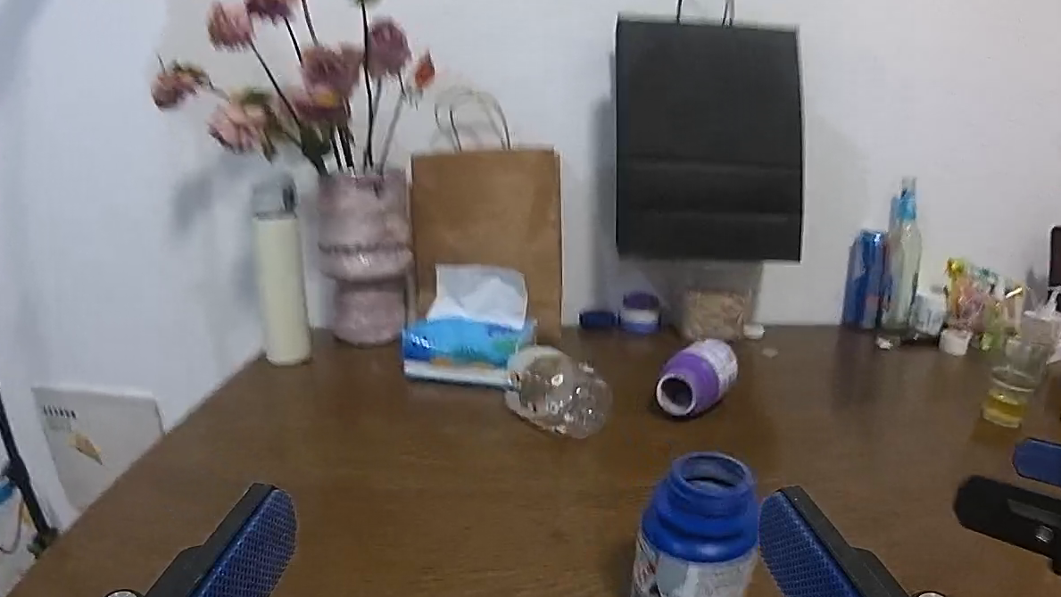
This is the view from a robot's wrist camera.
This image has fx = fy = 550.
Suppose the image is cut in two down the middle and only the right piece is saved. Is the purple bottle at (695, 377) in the saved piece?
yes
If the image is cropped to the columns between its left edge and the tissue pack's center, is the blue bottle at (695, 554)'s center inside the crop?
no
Switching sharp focus from the tissue pack to the blue bottle at (695, 554), should the focus distance move nearer or farther?
nearer
To place a cup beside the purple bottle at (695, 377) on the side away from the tissue pack, should it go left or right of the purple bottle at (695, 377) in the image?
right
